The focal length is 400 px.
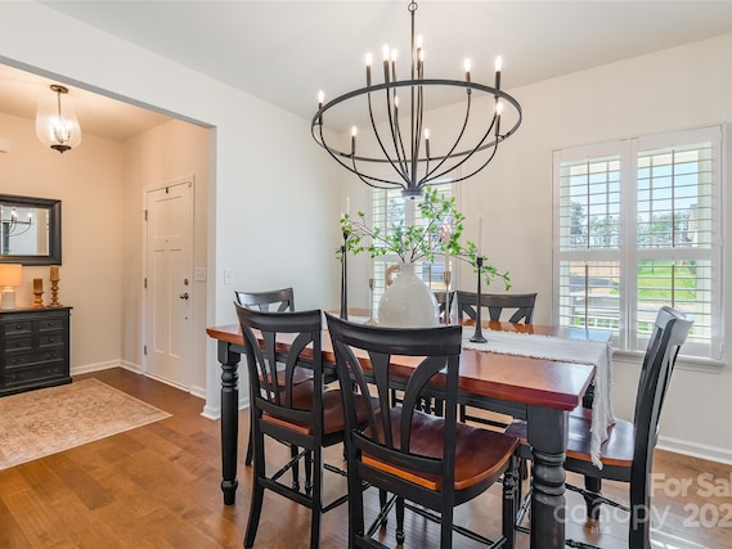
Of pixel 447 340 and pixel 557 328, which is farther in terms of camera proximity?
pixel 557 328

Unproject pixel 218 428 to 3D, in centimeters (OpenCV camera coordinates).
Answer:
(-112, 117, 302)

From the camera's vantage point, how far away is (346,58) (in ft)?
9.31

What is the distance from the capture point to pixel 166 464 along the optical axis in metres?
2.45

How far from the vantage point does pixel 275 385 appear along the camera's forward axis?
66.3 inches

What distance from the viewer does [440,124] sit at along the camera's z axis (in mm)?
3705

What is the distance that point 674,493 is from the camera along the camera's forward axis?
7.05 feet

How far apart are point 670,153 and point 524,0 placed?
1422 mm

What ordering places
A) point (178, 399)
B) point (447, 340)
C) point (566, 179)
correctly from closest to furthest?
1. point (447, 340)
2. point (566, 179)
3. point (178, 399)

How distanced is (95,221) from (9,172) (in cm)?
86

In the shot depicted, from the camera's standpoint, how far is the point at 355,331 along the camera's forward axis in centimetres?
125

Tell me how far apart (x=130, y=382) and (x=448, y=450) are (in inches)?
159

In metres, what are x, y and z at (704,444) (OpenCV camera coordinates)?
(2.20, 1.10, 2.55)

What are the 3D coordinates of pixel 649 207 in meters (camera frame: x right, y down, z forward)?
(1.93, -0.46, 2.68)

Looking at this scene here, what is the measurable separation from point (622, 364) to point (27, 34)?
427cm

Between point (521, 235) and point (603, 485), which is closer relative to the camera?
point (603, 485)

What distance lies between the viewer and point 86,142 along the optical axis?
446 cm

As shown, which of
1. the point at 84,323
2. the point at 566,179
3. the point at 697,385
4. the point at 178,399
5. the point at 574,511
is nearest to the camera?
the point at 574,511

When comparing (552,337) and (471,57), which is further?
(471,57)

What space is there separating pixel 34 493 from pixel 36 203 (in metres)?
3.17

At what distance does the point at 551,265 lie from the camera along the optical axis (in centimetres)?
310

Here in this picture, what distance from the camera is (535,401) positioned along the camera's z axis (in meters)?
1.17

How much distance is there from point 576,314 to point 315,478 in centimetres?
233
